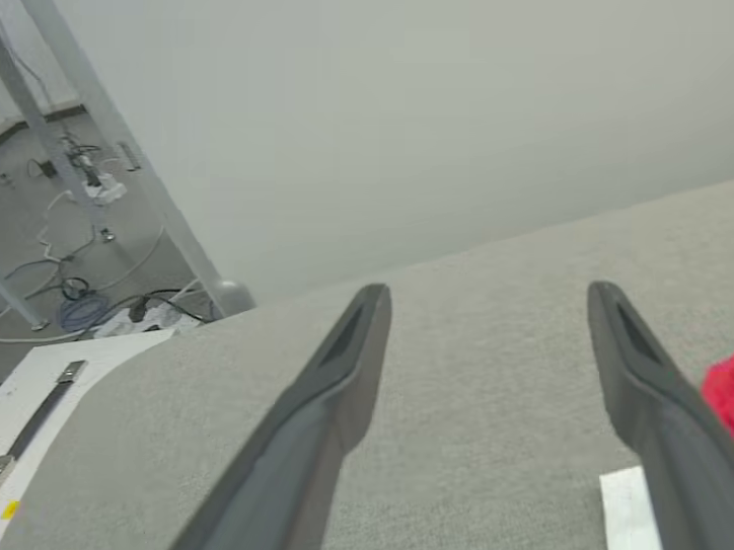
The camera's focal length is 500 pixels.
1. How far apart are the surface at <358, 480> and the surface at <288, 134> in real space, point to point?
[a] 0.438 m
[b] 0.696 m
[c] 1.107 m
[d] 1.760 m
[a] 0.438 m
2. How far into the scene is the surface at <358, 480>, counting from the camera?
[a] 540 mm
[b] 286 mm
[b] 286 mm
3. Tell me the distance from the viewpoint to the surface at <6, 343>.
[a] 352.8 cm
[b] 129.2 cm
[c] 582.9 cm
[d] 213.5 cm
[b] 129.2 cm
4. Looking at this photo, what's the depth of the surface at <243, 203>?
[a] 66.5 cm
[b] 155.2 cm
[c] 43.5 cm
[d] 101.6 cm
[a] 66.5 cm
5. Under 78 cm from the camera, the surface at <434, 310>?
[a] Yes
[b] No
[a] Yes
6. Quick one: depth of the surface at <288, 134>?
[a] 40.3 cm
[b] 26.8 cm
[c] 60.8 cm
[c] 60.8 cm
